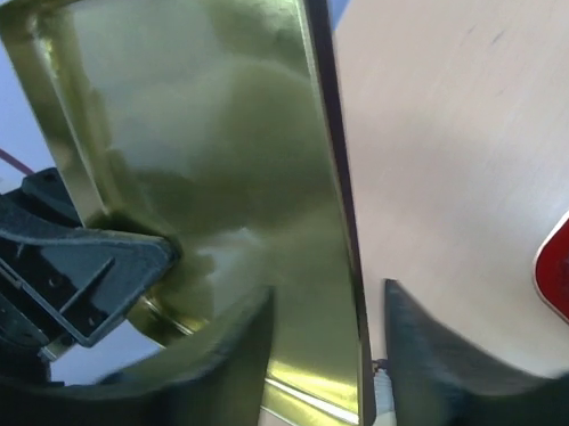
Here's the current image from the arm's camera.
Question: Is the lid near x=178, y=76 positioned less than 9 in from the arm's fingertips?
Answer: Yes.

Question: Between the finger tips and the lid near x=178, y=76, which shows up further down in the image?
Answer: The finger tips.

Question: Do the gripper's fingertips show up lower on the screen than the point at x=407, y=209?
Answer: Yes.

